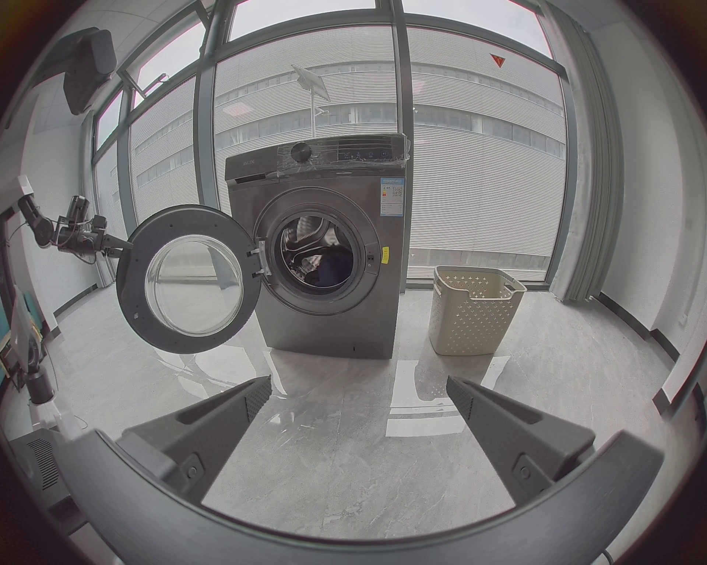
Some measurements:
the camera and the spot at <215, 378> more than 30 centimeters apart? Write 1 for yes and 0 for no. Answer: 1
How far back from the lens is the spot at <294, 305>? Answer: about 71.9 centimeters
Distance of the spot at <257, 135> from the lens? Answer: about 107.6 centimeters
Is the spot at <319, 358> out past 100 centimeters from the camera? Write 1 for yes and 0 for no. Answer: 0
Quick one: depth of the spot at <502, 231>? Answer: about 120.7 centimeters
